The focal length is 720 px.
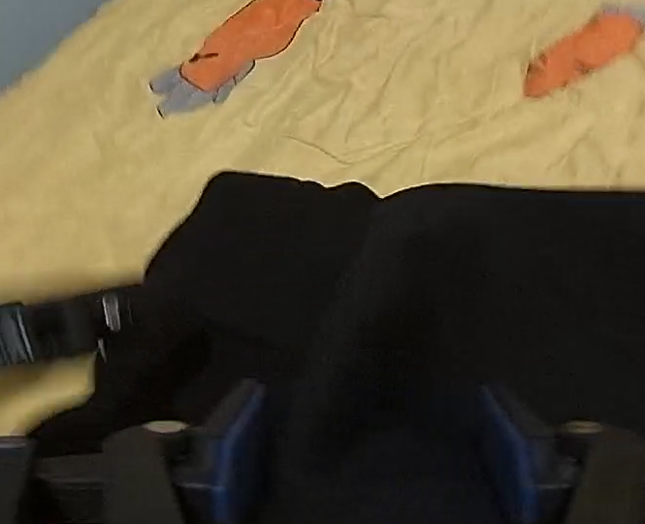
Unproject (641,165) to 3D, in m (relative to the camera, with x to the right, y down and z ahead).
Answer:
(0.125, -0.038, 0.263)

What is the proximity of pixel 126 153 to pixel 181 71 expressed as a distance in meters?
0.093

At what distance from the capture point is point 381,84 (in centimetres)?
37.0

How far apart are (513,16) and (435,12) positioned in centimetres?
5.4

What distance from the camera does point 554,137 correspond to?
29.4 centimetres

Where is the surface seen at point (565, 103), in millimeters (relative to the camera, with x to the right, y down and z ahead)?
(110, -72, 311)

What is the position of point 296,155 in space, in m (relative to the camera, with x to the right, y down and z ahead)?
(-0.013, -0.051, 0.347)

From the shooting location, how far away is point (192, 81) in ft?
1.510

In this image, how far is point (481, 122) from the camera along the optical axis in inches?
12.56

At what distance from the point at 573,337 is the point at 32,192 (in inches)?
13.90

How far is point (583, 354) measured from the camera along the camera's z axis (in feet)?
0.556

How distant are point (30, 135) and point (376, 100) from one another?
0.273 meters

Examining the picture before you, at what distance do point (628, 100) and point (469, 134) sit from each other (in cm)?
7.5

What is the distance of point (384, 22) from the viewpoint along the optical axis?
1.406 ft

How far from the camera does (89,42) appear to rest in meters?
0.609

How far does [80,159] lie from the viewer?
1.419 feet

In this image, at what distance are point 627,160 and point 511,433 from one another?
20.2 centimetres

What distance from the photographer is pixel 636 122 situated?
11.17 inches
